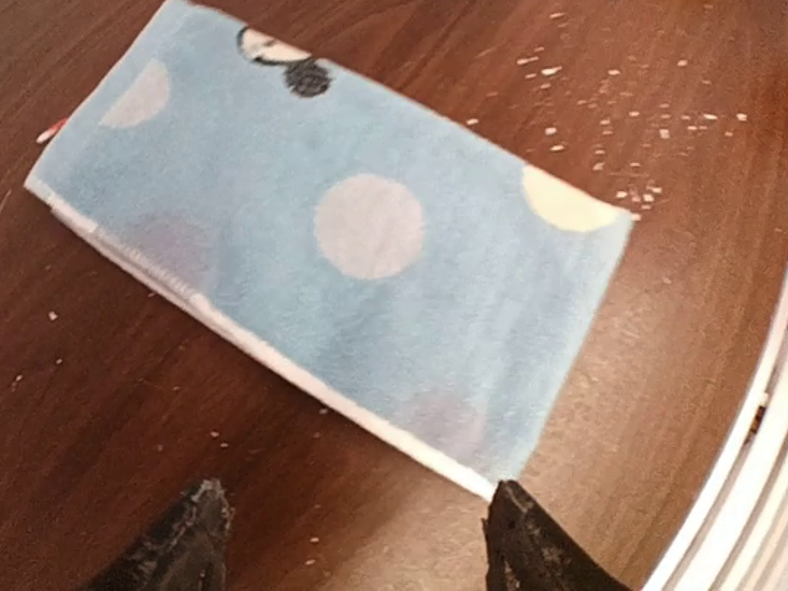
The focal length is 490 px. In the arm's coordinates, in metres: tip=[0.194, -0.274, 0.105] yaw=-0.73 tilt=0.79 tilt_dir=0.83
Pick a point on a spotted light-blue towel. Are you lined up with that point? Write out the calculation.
Spotted light-blue towel: pixel (400, 266)
Going straight down, the gripper lands at: (351, 473)
Gap right in the picture: about 0.019 m
Gap up in the picture: about 0.081 m
Picture right, in the arm's axes = (cos(yaw), sin(yaw)) = (cos(-0.73), sin(-0.73)) = (0.745, -0.667)
Picture up, in the arm's axes = (-sin(yaw), cos(yaw)) = (0.667, 0.745)
Move = gap right * picture right + gap up * picture up = 0.019 * (0.745, -0.667) + 0.081 * (0.667, 0.745) = (0.068, 0.048) m
Target = tip + move = (0.194, -0.274) + (0.068, 0.048) = (0.262, -0.226) m
Length of the move = sqrt(0.068^2 + 0.048^2) = 0.083 m
Lined up (within 0.02 m)? 0.083 >= 0.02, so no
